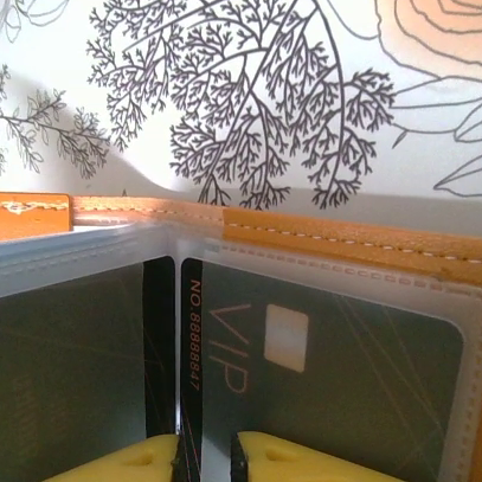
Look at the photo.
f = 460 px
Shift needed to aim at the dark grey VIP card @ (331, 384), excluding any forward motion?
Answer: You point straight at the dark grey VIP card @ (331, 384) after moving 2.0 cm to the right and 2.4 cm up.
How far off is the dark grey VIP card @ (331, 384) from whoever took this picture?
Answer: The z-distance from the camera to the dark grey VIP card @ (331, 384) is 7.6 cm.
